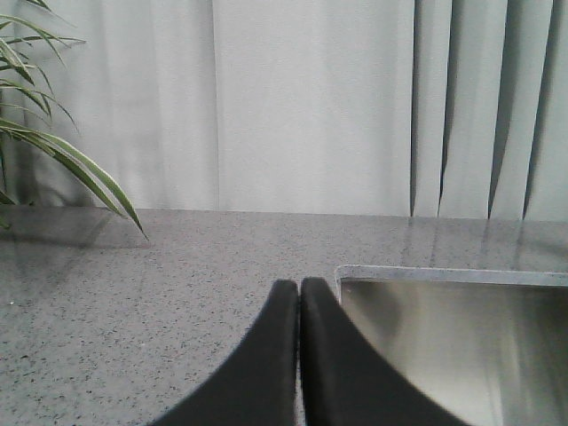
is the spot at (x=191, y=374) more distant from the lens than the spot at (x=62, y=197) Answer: No.
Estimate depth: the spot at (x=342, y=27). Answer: About 564 mm.
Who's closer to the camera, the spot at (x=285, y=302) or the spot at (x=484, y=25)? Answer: The spot at (x=285, y=302).
